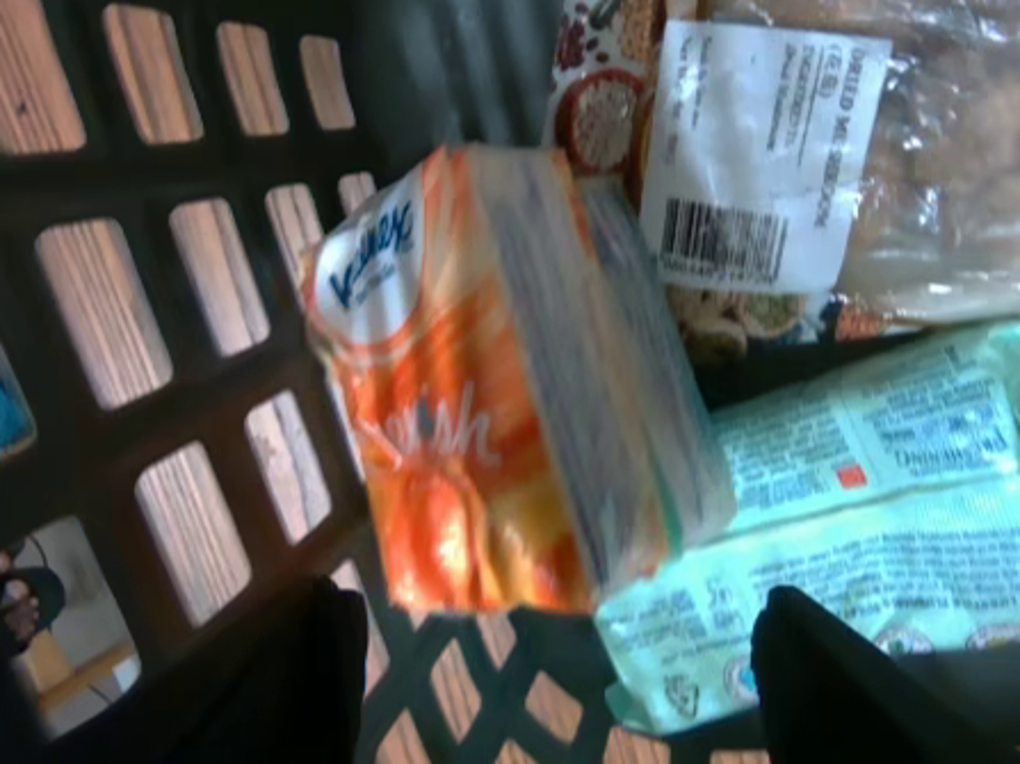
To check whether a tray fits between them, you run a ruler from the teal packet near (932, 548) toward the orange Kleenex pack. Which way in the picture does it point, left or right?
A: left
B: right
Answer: A
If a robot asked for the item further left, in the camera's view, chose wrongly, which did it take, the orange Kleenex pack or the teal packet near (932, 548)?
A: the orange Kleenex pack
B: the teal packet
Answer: B
